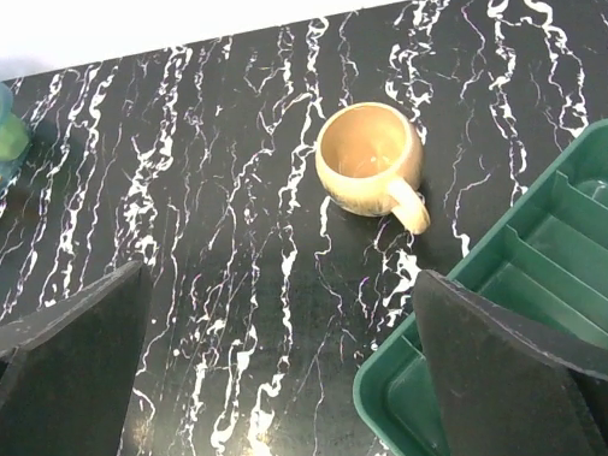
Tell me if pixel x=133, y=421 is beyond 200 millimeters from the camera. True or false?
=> True.
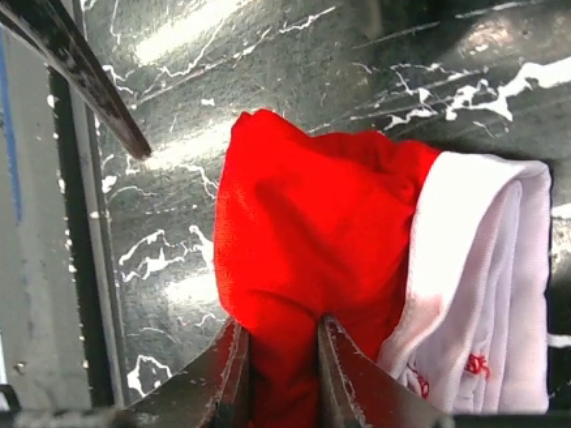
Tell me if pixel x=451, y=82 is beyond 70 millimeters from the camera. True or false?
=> True.
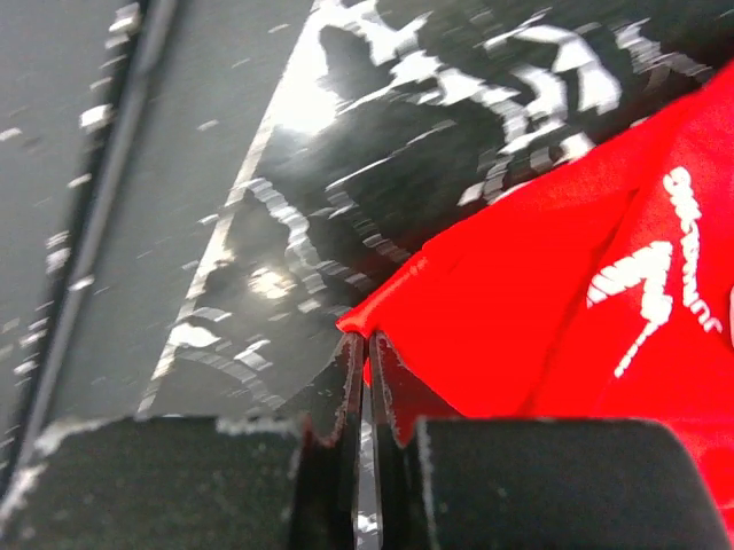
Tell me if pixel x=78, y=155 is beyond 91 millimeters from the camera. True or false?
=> True.
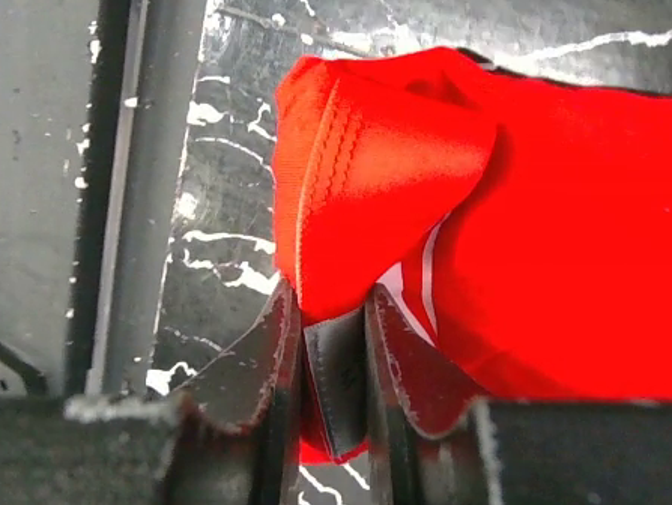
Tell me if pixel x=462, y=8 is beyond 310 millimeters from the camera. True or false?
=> False.
